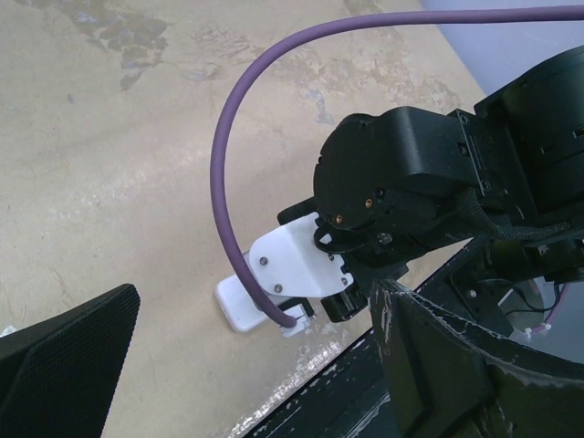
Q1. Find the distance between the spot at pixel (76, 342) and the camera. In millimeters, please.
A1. 99 millimeters from the camera.

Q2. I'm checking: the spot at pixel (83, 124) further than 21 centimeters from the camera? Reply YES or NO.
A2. YES.

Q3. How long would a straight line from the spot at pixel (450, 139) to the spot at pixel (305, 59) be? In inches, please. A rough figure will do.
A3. Roughly 16 inches.

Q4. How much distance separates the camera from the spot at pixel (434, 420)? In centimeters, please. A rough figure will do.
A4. I'd say 10 centimeters.

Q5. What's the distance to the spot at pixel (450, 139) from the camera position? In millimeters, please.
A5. About 189 millimeters.

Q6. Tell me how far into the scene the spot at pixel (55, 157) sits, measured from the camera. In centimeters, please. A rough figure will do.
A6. It's about 36 centimeters away.

